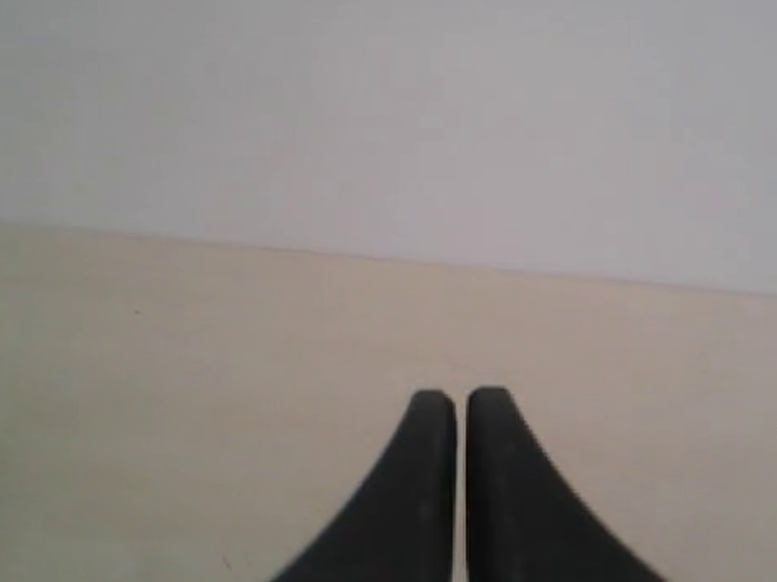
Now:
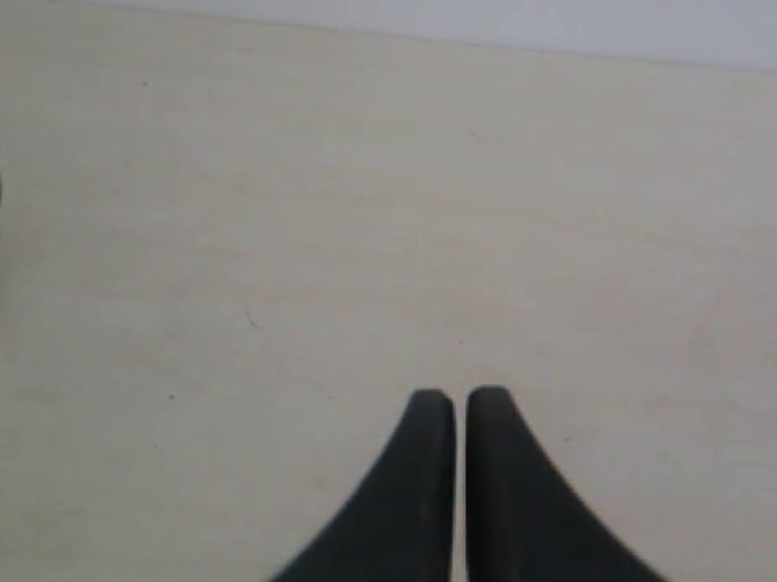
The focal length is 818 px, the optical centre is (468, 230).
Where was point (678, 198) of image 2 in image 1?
[651, 428]
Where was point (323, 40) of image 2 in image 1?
[312, 272]
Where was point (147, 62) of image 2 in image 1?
[143, 297]
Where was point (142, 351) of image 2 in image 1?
out of view
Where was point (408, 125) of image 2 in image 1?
[390, 356]
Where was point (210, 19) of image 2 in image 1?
[206, 253]
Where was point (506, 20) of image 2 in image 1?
[484, 252]
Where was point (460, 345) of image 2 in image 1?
out of view
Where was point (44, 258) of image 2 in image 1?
[28, 505]
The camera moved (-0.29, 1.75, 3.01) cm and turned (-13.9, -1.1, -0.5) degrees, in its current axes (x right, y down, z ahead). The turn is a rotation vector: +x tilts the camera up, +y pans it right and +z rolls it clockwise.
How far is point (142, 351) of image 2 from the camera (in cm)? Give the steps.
Same point in image 1: out of view, so can't triangulate
Depth by eye ~ 36.0 cm
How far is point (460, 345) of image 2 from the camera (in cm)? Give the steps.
Same point in image 1: out of view, so can't triangulate
Depth by eye ~ 38.0 cm
